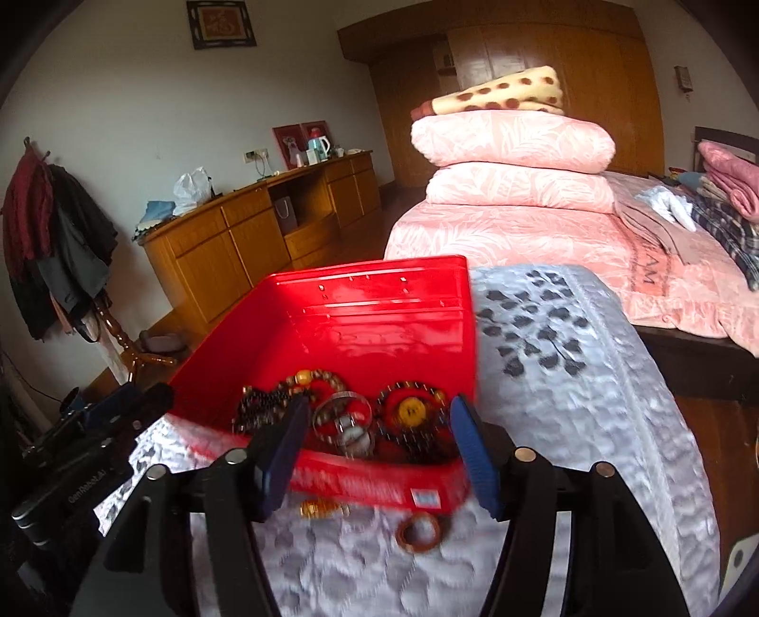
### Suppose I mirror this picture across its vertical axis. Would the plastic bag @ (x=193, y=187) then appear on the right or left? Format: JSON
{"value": "right"}

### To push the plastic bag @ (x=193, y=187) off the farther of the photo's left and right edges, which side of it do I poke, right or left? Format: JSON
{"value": "left"}

